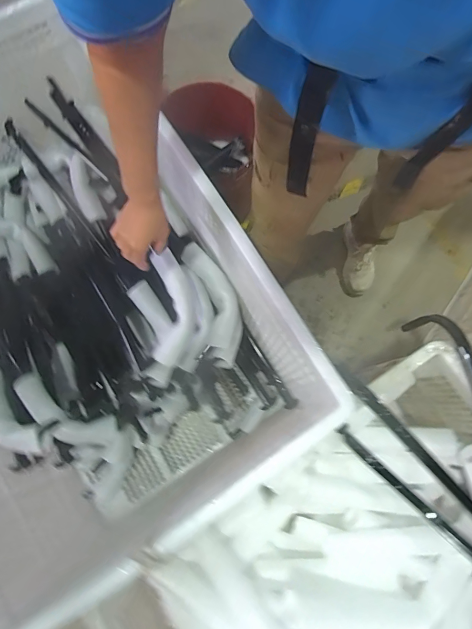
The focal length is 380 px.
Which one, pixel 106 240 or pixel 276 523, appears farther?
pixel 106 240

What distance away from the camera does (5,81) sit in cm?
87.5

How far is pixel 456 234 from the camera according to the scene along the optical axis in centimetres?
130.3

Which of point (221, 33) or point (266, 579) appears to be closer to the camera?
point (266, 579)

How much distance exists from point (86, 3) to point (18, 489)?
0.89m

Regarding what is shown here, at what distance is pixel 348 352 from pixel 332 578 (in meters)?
0.64

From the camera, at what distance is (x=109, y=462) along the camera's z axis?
38.32 inches

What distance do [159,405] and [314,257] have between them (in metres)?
0.76

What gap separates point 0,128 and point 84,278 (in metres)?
0.43

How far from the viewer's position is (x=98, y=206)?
0.96m

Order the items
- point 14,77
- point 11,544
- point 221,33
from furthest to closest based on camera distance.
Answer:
point 221,33 > point 14,77 > point 11,544

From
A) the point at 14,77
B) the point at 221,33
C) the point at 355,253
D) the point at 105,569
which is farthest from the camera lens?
the point at 221,33

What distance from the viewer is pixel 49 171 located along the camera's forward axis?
38.11 inches

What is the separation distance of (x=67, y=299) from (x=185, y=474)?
60.4 centimetres

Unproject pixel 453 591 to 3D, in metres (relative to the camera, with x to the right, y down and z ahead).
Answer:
(0.438, 0.558, 0.756)

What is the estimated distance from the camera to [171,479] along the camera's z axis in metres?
1.07

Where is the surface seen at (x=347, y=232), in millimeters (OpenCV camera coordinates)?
(376, -276, 1261)

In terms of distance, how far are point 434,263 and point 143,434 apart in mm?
1098

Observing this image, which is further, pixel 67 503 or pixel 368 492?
pixel 67 503

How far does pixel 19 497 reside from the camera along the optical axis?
80.9cm

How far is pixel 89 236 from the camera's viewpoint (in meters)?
0.98

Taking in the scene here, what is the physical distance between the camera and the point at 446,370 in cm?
74.2

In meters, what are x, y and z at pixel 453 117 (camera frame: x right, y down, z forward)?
(0.228, -0.206, 0.393)
